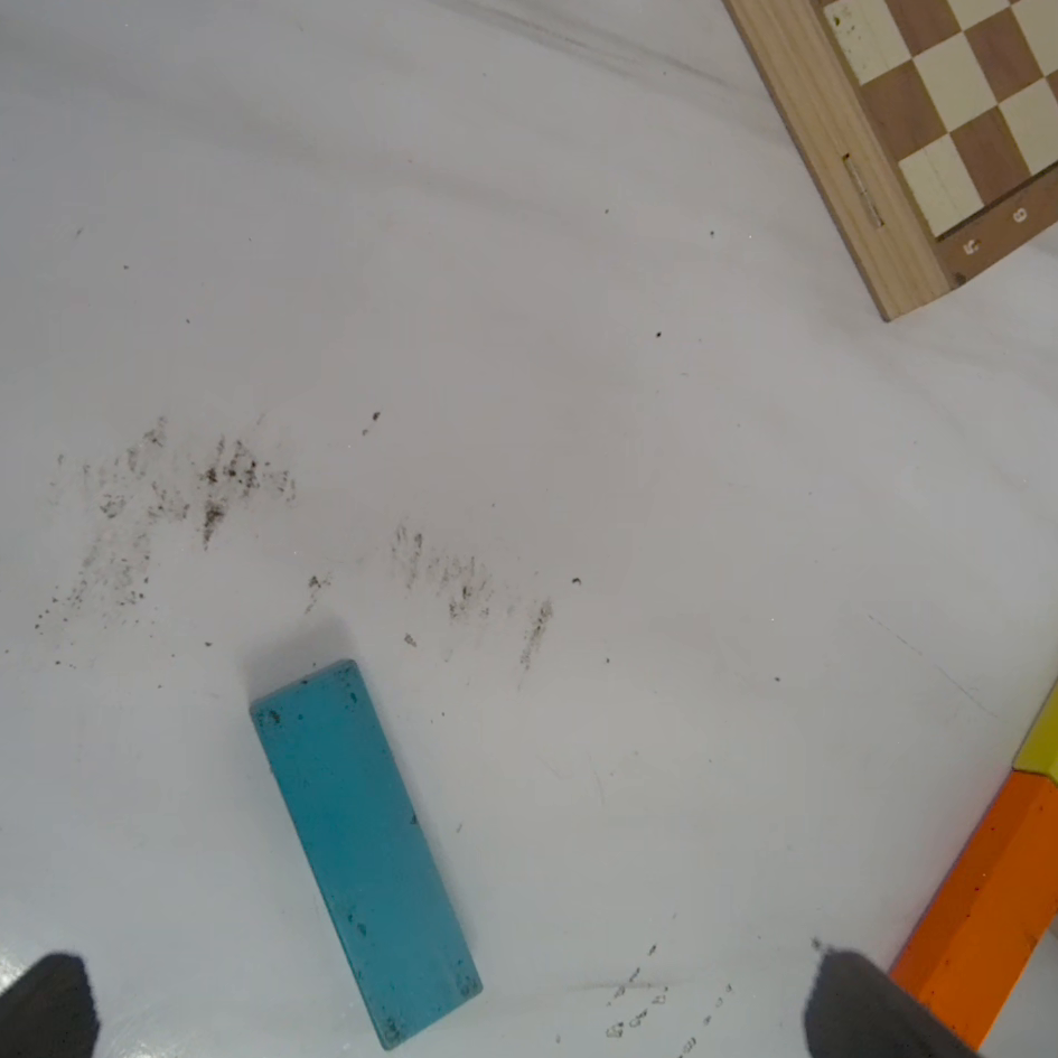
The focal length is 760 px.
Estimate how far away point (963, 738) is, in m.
0.264
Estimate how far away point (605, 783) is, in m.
0.228
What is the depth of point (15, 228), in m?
0.199
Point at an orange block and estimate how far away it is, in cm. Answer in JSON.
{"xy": [998, 901], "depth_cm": 24.4}
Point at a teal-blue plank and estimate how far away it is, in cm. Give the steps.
Location: (319, 728)
Opposite edges: (300, 681), (434, 1020)
Size in the image = sqrt((434 - 300)**2 + (1020 - 681)**2) = 365 px
True size ~ 8.9 cm
Distance = focal length * true size / size in the image = 760 * 8.9 / 365 = 18.5 cm
